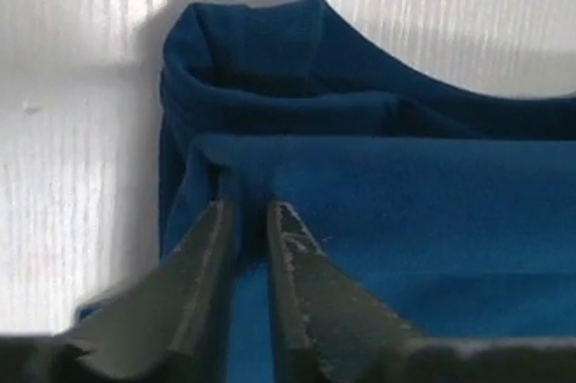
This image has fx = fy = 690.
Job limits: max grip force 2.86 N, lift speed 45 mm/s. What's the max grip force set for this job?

The max grip force is set to 2.86 N.

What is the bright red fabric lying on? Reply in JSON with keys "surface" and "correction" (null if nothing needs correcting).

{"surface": "a pale, whitish surface", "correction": "the fabric is blue, not bright red"}

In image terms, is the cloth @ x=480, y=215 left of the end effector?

no

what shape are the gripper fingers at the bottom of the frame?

They taper upward to narrow tips, getting wider toward the bottom of the frame.

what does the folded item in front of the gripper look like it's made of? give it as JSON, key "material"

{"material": "soft fabric"}

